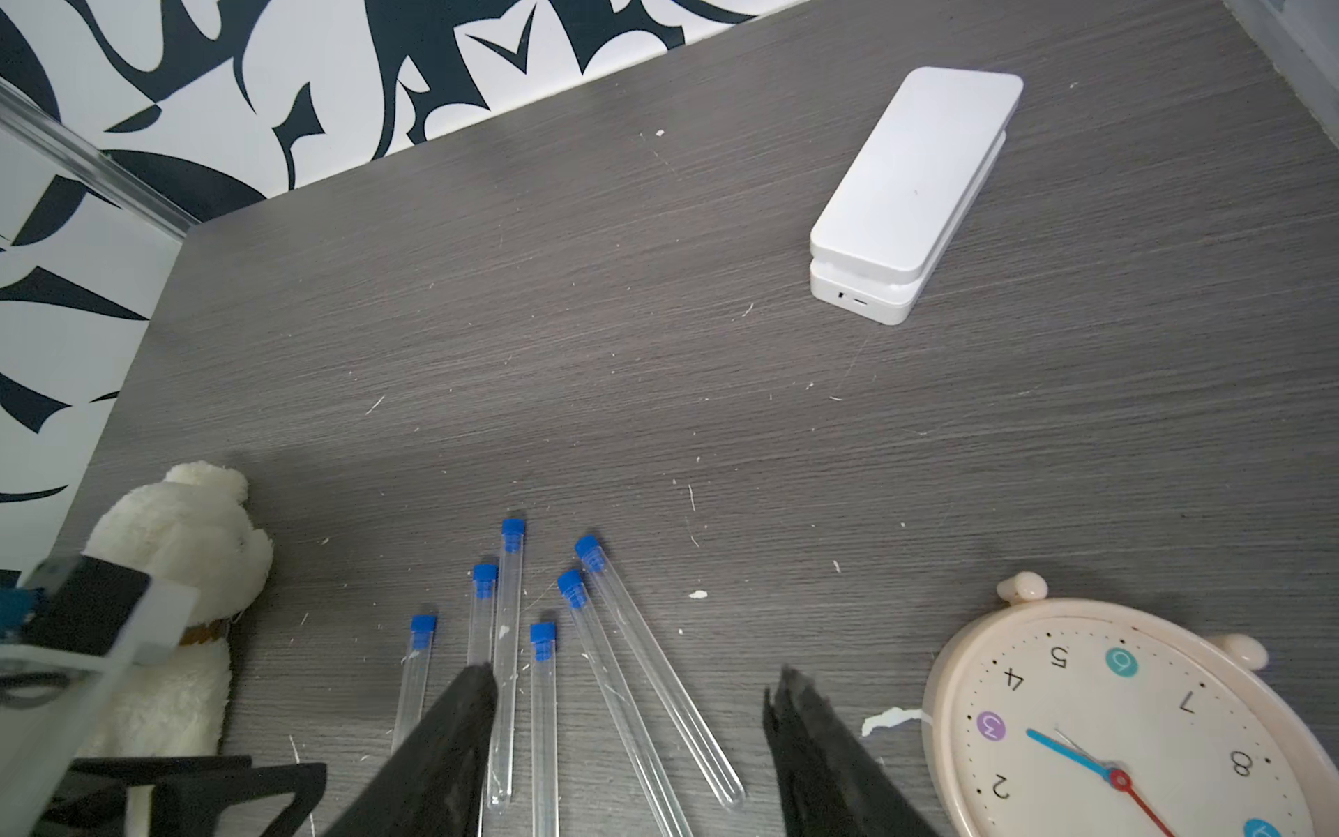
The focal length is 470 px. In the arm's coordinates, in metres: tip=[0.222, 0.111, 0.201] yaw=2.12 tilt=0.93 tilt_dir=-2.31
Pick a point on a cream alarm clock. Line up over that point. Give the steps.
Cream alarm clock: at (1130, 724)
Spot straight below the gripper: (771, 661)
Gap right in the image ≈ 0.142 m
Gap up in the image ≈ -0.019 m
Image right, in the arm's axes = (cos(yaw), sin(yaw)) = (cos(2.12), sin(2.12)) = (-0.522, 0.853)
Image up, in the arm's axes = (-sin(yaw), cos(yaw)) = (-0.853, -0.522)
Move = gap right · image right + gap up · image up = 0.142 · (-0.522, 0.853) + (-0.019) · (-0.853, -0.522) = (-0.058, 0.131) m
New position = tip + move = (0.222, 0.111) + (-0.058, 0.131) = (0.164, 0.242) m
Length of the move = √((-0.058)² + 0.131²) = 0.143 m
Lined up already (within 0.02 m)? 0.143 ≥ 0.02, so no
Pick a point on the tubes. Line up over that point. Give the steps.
Tubes: at (543, 724)
Spot straight below the gripper: (771, 661)
Gap right in the image ≈ -0.139 m
Gap up in the image ≈ -0.035 m
Image right, in the arm's axes = (cos(yaw), sin(yaw)) = (cos(2.12), sin(2.12)) = (-0.522, 0.853)
Image up, in the arm's axes = (-sin(yaw), cos(yaw)) = (-0.853, -0.522)
Move = gap right · image right + gap up · image up = -0.139 · (-0.522, 0.853) + (-0.035) · (-0.853, -0.522) = (0.102, -0.100) m
New position = tip + move = (0.222, 0.111) + (0.102, -0.100) = (0.324, 0.011) m
Length of the move = √(0.102² + (-0.100)²) = 0.143 m
Lined up already (within 0.02 m)? 0.143 ≥ 0.02, so no
